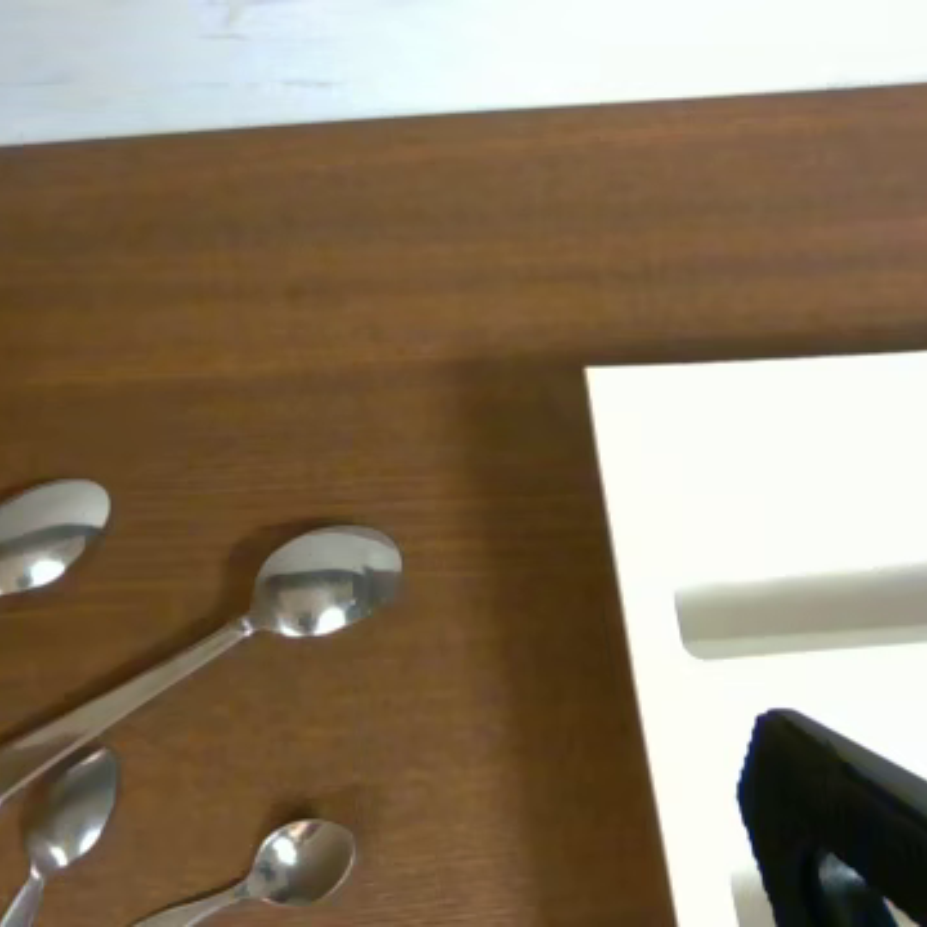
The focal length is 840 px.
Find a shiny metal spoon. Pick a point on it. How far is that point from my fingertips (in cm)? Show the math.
Where the fingertips would meet: at (347, 761), depth ≈ 9.5 cm
Shiny metal spoon: at (75, 809), depth ≈ 30.6 cm
Forward = object depth − fingertip depth = 30.6 − 9.5 = 21.1 cm
Right of the fingertips ≈ -10.2 cm
Down from the fingertips ≈ 9.3 cm
Total distance = √(forward² + right² + down²) = √(21.1² + (-10.2)² + 9.3²) = 25.2 cm
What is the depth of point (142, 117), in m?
0.43
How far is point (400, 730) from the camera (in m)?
0.32
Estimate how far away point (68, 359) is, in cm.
38.6
